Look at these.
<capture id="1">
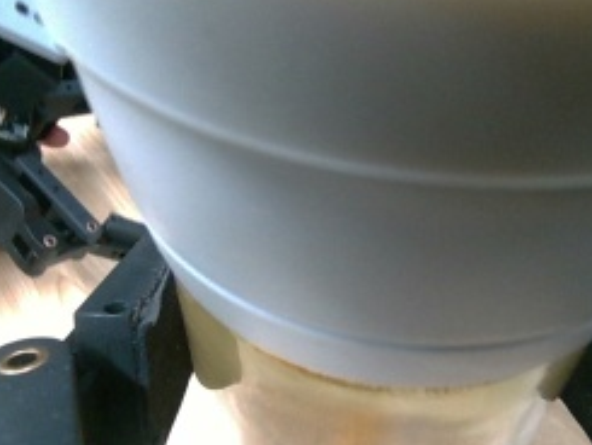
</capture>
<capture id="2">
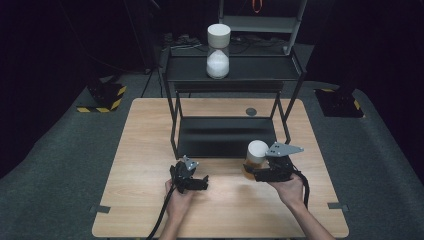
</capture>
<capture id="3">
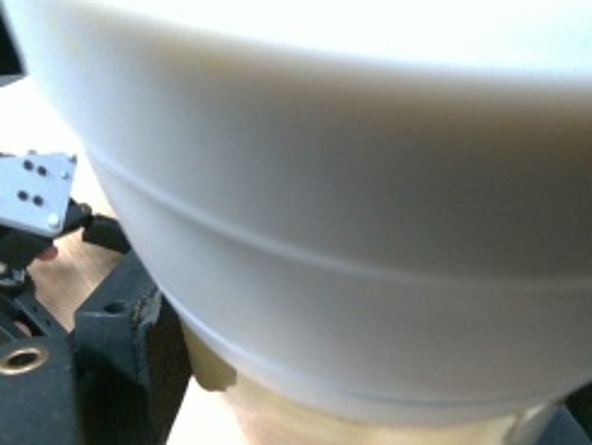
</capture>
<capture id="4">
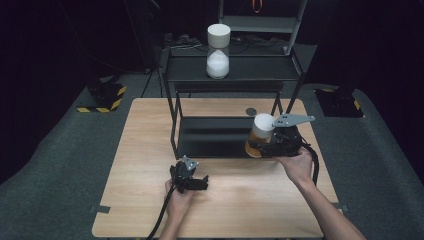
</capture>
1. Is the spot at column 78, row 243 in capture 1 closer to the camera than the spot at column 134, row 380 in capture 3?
Nope.
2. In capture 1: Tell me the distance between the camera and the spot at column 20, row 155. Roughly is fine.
~22 cm.
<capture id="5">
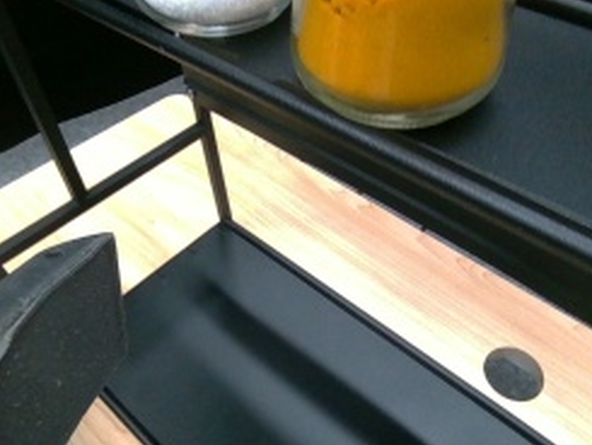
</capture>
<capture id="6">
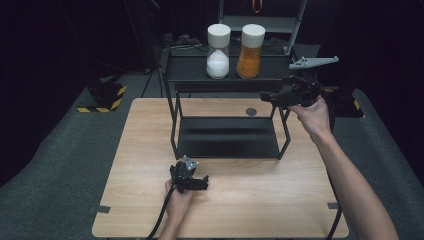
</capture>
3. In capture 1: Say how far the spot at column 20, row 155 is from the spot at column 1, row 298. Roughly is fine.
~8 cm.
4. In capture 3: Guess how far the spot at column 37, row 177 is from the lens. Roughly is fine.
~26 cm.
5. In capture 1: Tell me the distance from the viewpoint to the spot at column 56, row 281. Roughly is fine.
~26 cm.
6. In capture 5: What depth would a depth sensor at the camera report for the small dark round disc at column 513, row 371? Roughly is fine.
~41 cm.
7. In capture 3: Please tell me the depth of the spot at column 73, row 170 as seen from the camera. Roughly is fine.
~27 cm.
